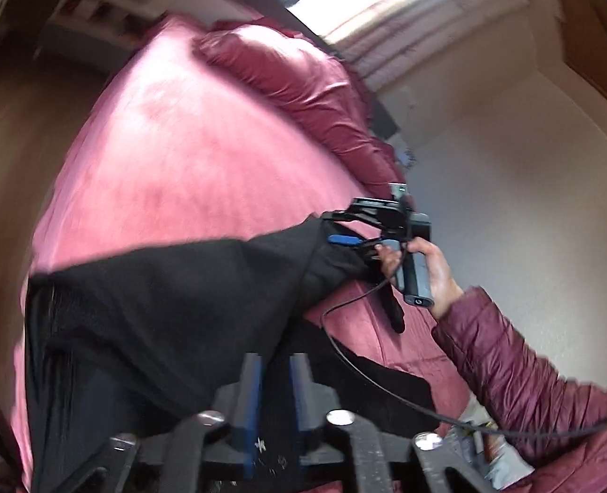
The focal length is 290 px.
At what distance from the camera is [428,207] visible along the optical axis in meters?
2.428

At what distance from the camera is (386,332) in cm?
63.9

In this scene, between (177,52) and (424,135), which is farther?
(424,135)

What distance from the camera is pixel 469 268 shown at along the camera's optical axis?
6.593ft

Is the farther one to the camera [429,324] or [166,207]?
[429,324]

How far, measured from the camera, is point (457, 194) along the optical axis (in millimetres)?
2261

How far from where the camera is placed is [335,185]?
3.252 feet

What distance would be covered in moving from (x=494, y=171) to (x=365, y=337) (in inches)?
91.79

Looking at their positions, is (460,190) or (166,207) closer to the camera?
(166,207)

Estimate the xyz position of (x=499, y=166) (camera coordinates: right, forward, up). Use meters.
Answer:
(1.713, 2.031, 0.741)

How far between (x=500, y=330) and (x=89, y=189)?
58.3cm

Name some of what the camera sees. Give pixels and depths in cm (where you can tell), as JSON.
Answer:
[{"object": "black pants", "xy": [168, 303], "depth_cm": 20.4}, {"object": "pink bed", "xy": [186, 161], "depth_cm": 42.5}, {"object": "black cable", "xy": [347, 359]}]

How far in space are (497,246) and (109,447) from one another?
7.954 ft

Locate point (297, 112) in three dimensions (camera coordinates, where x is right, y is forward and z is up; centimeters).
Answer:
(-1.2, 109.6, 54.9)

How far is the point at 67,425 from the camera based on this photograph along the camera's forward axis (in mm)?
122

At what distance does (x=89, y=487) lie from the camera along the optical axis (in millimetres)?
37

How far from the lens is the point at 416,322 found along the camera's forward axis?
88.2cm

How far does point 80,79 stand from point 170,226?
1306 mm
